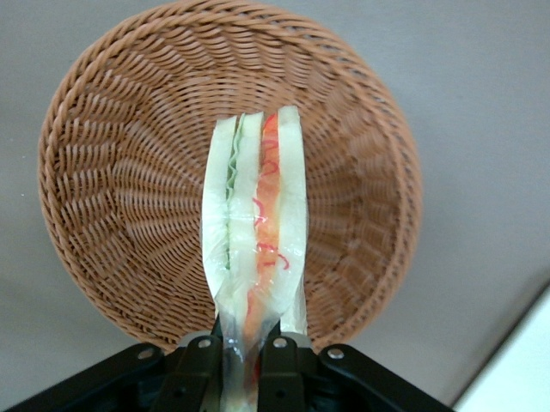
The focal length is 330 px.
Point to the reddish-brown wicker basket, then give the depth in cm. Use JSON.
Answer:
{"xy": [113, 190], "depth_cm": 30.2}

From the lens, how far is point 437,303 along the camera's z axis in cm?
32.3

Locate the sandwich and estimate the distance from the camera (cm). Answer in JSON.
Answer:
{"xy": [257, 239], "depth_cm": 15.2}

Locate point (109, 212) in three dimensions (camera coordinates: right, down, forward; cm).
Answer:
(-15.3, 0.2, 30.2)

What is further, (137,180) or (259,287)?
(137,180)

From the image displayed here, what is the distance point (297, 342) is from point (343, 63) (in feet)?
0.558

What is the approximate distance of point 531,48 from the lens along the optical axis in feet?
0.817

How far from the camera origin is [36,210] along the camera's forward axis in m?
0.327

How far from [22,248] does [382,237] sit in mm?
356

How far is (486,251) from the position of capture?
0.992 ft

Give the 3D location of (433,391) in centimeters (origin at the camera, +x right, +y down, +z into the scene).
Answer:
(16.9, 19.6, 35.7)

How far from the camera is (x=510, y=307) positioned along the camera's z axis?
1.044ft

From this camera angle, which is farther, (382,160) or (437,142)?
(437,142)

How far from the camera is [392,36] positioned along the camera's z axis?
9.99 inches

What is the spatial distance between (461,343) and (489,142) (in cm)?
20.2

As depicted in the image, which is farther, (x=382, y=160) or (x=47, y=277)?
(x=47, y=277)

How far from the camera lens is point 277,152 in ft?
0.550

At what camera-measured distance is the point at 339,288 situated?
292mm

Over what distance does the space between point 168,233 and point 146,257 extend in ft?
0.116
